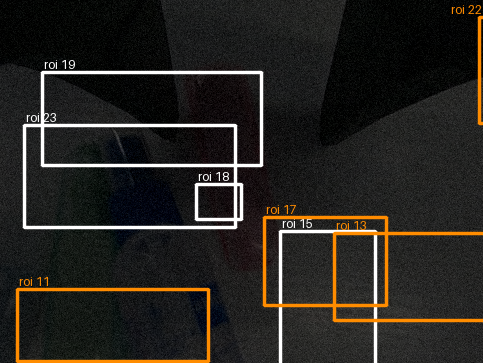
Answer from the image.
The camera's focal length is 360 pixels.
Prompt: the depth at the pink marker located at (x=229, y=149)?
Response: 5.3 in

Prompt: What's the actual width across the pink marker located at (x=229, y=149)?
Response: 1.0 in

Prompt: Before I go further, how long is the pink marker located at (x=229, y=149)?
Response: 3.3 in

